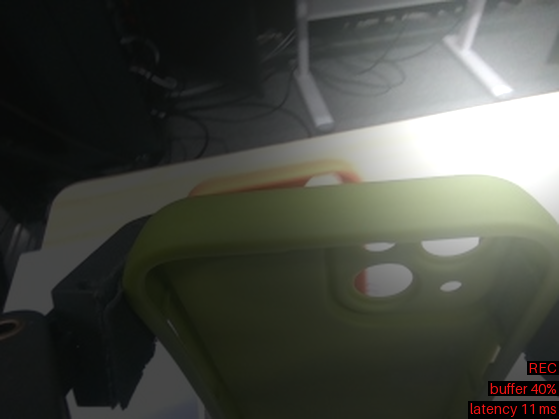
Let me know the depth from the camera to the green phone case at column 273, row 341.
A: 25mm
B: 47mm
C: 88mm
C
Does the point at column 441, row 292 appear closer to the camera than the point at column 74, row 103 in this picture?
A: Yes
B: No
A
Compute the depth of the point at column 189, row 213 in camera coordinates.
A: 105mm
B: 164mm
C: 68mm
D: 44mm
C
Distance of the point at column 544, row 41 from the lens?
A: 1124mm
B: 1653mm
B
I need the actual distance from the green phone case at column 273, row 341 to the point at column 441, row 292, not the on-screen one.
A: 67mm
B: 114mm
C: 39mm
C
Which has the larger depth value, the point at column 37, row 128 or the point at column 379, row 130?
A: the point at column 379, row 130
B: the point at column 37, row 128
B
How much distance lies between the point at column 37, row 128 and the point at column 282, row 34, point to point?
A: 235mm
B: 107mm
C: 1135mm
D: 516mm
C
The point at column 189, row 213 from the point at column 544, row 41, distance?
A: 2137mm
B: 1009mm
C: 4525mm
A
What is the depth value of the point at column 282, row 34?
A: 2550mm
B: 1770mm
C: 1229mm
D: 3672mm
B
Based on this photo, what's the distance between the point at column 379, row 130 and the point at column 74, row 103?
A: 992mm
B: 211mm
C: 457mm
A
